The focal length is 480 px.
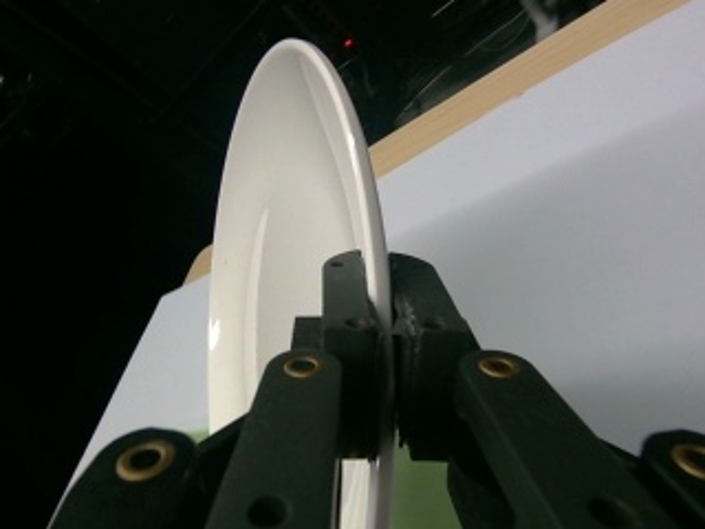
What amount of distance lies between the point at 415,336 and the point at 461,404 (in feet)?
0.042

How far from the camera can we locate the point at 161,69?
158.8 cm

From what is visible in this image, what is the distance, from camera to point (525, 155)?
1.032ft

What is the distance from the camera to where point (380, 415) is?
0.083 meters

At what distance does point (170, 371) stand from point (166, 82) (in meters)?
1.346

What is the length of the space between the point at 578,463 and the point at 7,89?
64.46 inches

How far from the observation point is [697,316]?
192mm

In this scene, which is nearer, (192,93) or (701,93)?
(701,93)

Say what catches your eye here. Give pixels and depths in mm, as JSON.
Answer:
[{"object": "plate", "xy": [294, 199], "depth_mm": 213}]

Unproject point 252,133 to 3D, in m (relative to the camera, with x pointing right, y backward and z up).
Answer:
(-0.047, -0.220, 0.061)

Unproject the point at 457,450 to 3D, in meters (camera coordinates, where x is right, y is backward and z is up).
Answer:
(0.016, -0.076, -0.029)

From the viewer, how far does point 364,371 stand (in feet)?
0.260

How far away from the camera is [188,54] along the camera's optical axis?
5.359 ft

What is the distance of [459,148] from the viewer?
376 millimetres

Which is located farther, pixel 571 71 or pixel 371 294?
pixel 571 71

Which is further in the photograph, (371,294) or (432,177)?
(432,177)

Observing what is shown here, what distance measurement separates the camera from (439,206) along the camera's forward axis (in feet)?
1.162

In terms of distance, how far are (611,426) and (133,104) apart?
1682 millimetres
